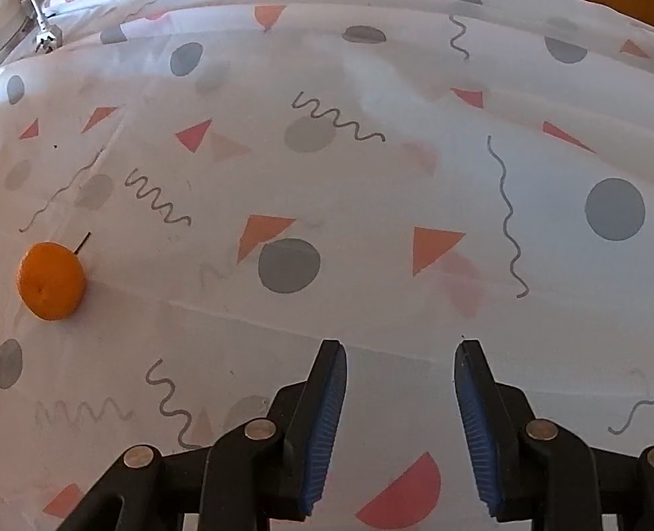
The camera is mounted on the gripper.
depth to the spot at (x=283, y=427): 8 cm
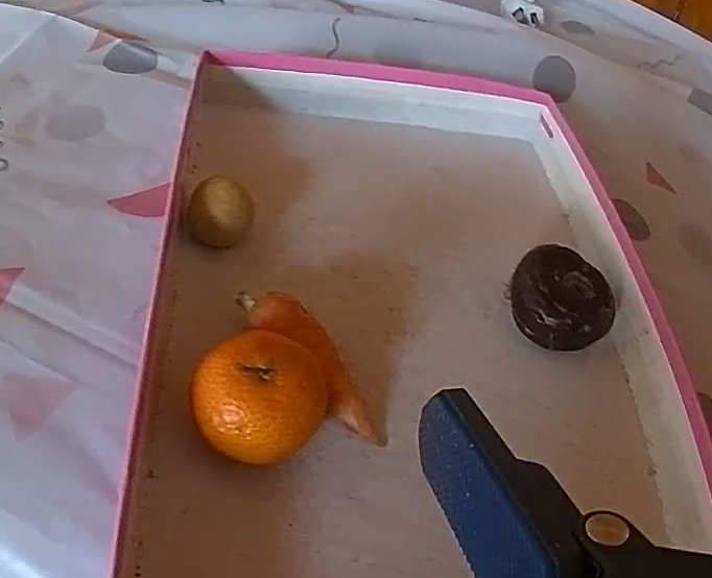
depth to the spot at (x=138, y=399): 16 cm
